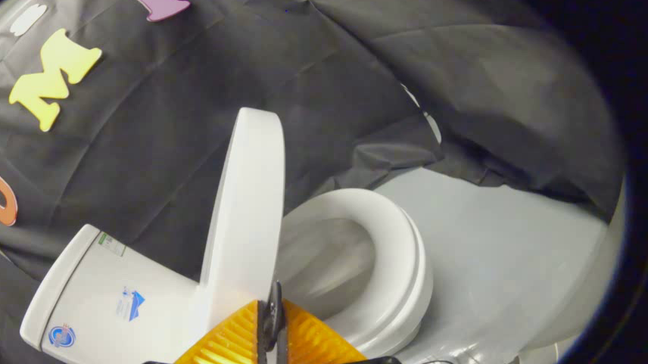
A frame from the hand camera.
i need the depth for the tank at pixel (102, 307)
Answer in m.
0.223 m.
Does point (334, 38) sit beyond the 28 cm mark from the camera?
Yes.
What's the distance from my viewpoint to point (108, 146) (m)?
0.596 m.
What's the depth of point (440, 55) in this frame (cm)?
46.1 cm.
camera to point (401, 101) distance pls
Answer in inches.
34.1 in.
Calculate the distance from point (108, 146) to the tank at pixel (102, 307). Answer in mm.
671 mm.
